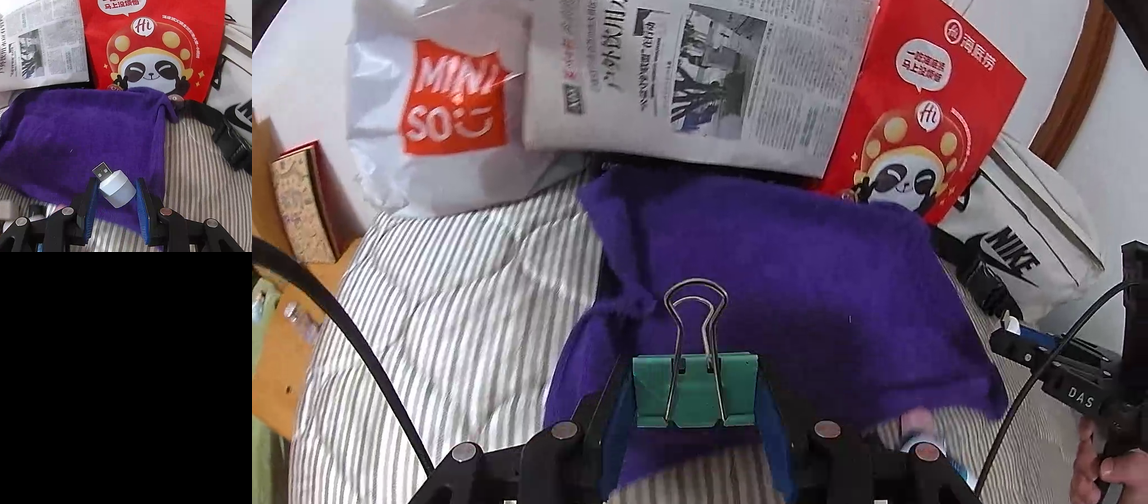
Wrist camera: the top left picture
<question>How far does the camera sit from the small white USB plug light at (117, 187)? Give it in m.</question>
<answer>The small white USB plug light at (117, 187) sits about 0.112 m away.</answer>
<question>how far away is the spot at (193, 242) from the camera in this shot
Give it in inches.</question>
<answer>That's 2.3 in.</answer>
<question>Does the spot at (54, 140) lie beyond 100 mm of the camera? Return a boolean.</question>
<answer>True</answer>
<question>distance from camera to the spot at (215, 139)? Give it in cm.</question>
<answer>Estimated at 23.3 cm.</answer>
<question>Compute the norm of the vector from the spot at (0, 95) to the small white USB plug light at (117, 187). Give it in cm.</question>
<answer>About 41.0 cm, straight-line.</answer>
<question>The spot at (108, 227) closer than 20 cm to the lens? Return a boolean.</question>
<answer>True</answer>
